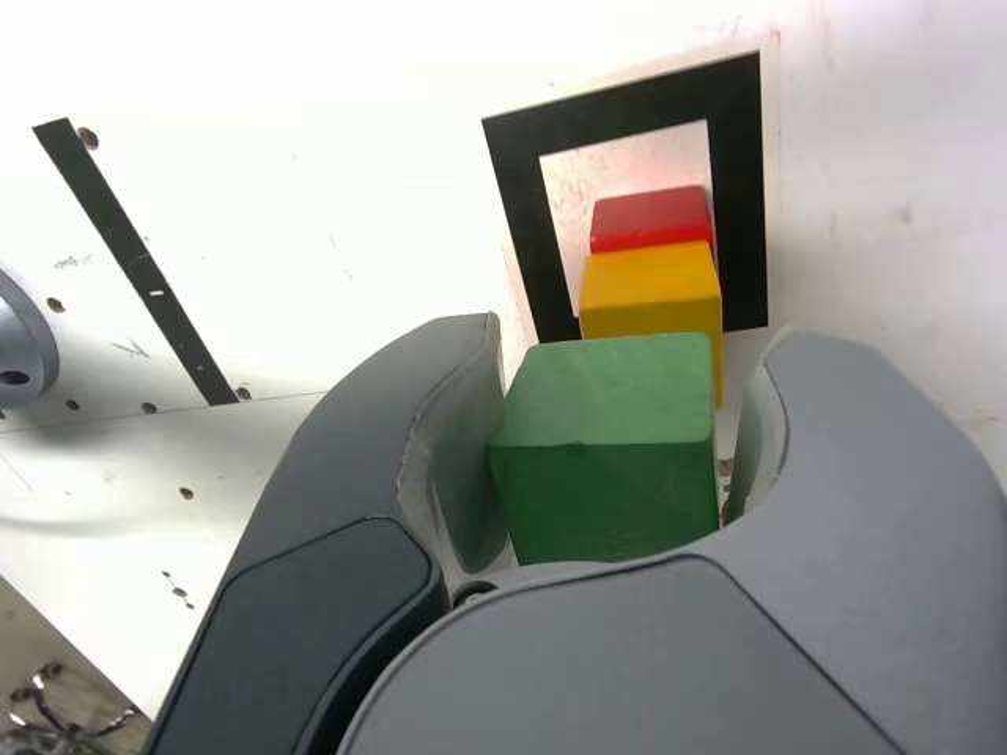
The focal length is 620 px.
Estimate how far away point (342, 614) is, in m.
0.065
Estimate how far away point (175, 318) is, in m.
0.306
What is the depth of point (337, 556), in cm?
7.1
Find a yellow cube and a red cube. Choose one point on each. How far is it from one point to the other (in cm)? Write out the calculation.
Yellow cube: at (650, 293), depth: about 17.8 cm
Red cube: at (650, 217), depth: about 21.0 cm
Difference in the image plane: about 3.2 cm
Depth difference = 21.0 - 17.8 = 3.2 cm
Distance = sqrt(difference in the image plane^2 + depth difference^2) = sqrt(3.2^2 + 3.2^2) = 4.5 cm
